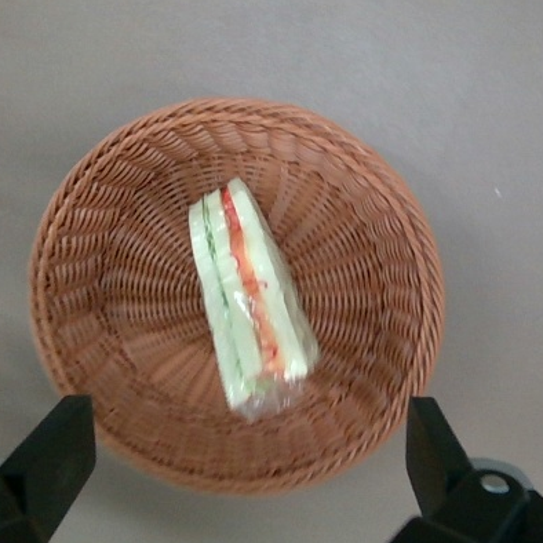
**Would you say the basket at [113, 350] is wider than 20 cm?
[A] No
[B] Yes**
B

**How long would a straight line from the basket at [113, 350] to the sandwich at [247, 303] be?
[A] 27.7 cm
[B] 16.1 cm**
B

